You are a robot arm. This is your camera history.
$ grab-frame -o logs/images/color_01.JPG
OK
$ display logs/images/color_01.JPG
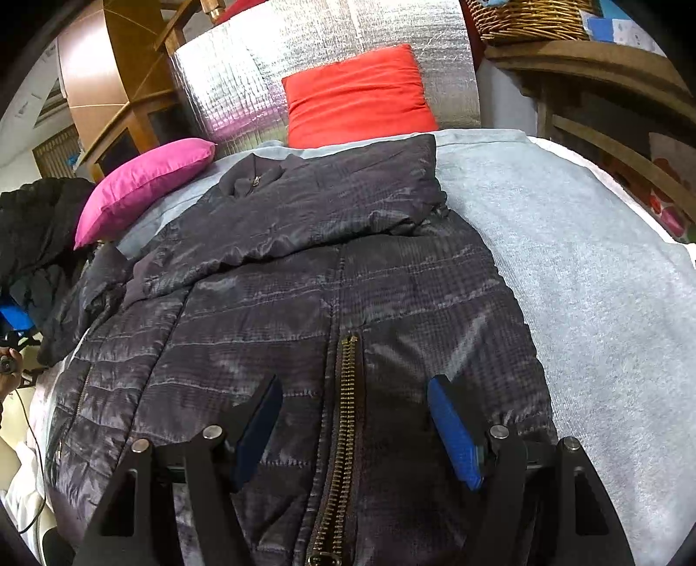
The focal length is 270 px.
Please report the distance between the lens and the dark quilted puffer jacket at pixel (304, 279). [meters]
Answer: 0.218
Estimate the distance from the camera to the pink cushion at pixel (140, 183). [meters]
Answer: 0.395
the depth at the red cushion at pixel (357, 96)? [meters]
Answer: 0.566
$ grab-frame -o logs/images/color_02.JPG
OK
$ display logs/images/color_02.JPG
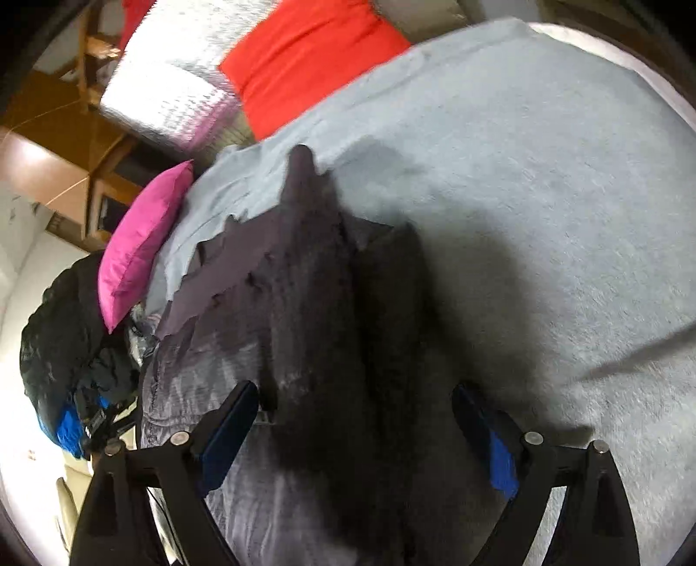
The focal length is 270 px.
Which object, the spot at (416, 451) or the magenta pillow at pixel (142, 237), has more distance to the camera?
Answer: magenta pillow at pixel (142, 237)
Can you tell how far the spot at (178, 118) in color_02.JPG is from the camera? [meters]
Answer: 0.567
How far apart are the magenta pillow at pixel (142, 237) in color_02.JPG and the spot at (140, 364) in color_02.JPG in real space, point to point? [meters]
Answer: 0.408
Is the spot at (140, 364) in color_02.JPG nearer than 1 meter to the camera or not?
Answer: Yes
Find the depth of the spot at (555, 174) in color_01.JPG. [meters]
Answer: 0.269
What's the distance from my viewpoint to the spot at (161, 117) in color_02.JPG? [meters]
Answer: 0.538
